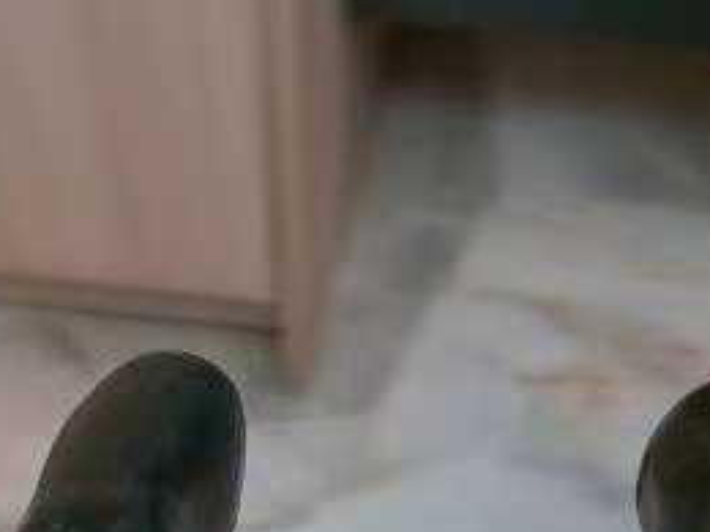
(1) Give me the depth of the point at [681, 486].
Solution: Its depth is about 9 cm.
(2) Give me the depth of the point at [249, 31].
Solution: Its depth is about 65 cm.
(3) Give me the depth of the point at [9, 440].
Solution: Its depth is about 82 cm.
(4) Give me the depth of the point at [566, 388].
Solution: Its depth is about 86 cm.
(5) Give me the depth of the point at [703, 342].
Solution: Its depth is about 90 cm.
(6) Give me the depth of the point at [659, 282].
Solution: Its depth is about 95 cm.
